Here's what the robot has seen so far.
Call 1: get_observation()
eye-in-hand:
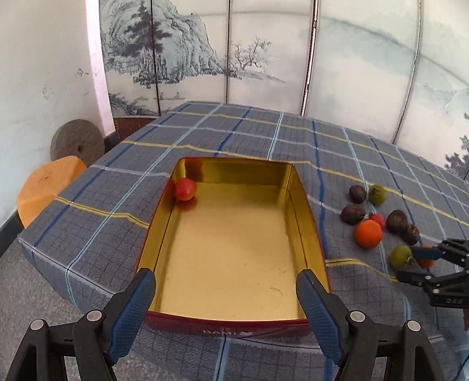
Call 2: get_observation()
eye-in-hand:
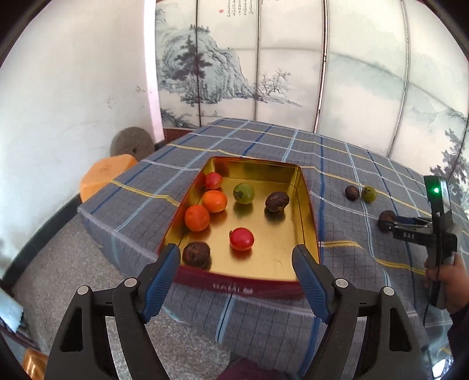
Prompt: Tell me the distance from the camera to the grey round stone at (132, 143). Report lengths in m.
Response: 1.382 m

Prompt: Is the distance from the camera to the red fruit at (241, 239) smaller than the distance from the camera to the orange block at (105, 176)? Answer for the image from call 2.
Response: yes

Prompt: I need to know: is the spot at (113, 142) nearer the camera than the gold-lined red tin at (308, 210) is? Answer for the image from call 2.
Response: no

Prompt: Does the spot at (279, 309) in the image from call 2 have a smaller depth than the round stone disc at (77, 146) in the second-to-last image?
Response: yes

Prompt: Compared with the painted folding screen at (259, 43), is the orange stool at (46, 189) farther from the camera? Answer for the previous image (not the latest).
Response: no

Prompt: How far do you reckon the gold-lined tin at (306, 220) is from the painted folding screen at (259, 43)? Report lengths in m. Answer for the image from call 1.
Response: 1.024 m

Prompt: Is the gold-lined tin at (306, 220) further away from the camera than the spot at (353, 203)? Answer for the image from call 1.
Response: no

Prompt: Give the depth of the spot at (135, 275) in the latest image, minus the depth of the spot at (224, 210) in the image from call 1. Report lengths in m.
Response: -0.090 m

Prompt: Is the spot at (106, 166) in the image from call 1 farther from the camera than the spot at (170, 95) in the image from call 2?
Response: no

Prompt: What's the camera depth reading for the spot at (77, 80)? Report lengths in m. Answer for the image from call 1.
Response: 1.151 m

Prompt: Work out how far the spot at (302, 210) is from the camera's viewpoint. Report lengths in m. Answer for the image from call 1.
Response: 0.269 m

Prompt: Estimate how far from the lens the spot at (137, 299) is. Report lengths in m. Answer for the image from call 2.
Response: 0.060 m

